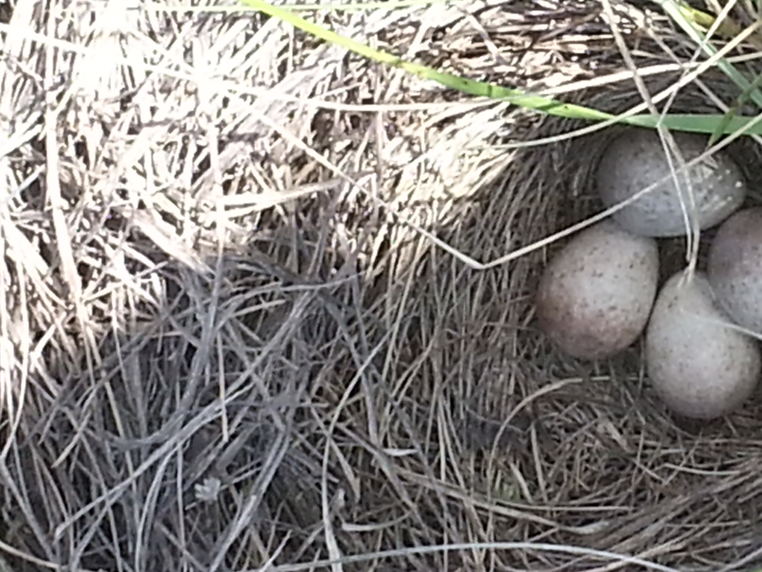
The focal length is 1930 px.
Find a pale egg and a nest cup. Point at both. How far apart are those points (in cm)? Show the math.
Pale egg: at (698, 351), depth ≈ 30.7 cm
Nest cup: at (640, 453), depth ≈ 31.7 cm
Difference across the image ≈ 2.0 cm
Depth difference = 31.7 − 30.7 = 1.0 cm
Distance = √(difference across the image² + depth difference²) = √(2.0² + 1.0²) = 2.2 cm
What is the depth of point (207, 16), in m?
0.285
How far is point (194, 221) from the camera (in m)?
0.290
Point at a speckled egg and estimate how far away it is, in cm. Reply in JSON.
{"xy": [667, 183], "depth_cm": 30.3}
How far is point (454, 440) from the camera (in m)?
0.307
